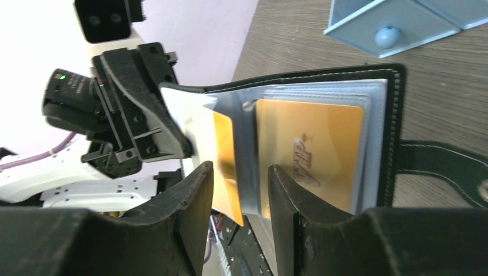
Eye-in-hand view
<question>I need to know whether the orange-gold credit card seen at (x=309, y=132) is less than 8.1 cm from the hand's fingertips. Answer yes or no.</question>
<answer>Yes.</answer>
